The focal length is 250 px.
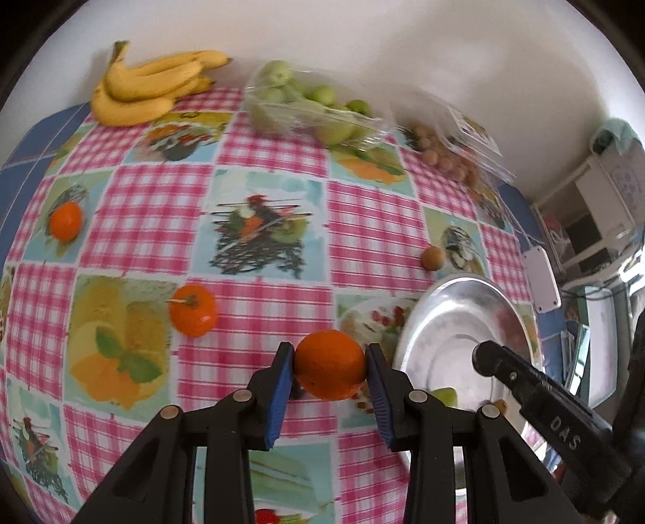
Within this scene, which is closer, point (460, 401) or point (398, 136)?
point (460, 401)

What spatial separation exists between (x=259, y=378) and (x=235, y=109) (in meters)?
0.351

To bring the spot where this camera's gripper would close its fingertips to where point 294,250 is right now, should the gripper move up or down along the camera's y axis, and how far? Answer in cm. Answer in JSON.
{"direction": "up", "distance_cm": 6.4}

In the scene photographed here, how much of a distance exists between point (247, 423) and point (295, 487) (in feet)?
0.447

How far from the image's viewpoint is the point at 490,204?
14.88 inches

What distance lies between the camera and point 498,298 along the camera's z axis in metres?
0.249

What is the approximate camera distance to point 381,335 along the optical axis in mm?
216

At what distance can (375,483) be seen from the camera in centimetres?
16.3

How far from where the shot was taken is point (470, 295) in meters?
0.250

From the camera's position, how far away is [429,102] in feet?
1.068

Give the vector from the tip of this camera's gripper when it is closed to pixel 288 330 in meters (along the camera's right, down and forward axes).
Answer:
(-0.031, 0.002, 0.062)

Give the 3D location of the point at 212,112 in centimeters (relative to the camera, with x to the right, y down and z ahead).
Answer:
(-15.8, -23.7, 25.5)

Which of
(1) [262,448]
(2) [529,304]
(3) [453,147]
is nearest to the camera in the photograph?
(1) [262,448]

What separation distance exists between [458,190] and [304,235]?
0.959ft

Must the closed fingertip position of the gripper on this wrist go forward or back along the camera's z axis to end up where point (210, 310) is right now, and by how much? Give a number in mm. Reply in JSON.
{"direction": "forward", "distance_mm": 24}

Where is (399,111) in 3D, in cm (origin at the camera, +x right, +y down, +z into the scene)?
(12.9, -30.8, 35.0)

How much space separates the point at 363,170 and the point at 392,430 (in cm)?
28.6

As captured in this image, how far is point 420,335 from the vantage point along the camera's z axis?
0.225 meters

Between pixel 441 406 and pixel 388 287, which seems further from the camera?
pixel 388 287

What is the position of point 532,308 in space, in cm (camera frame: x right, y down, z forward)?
(36.0, 4.4, 32.2)

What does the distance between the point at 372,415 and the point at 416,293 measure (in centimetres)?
12.9

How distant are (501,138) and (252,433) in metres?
0.625

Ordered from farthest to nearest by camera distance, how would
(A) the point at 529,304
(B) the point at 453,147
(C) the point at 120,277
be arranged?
(A) the point at 529,304
(B) the point at 453,147
(C) the point at 120,277

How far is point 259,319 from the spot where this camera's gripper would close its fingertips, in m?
0.078

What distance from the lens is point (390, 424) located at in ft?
0.232

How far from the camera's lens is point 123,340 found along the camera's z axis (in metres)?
0.144

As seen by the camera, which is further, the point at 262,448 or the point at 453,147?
the point at 453,147
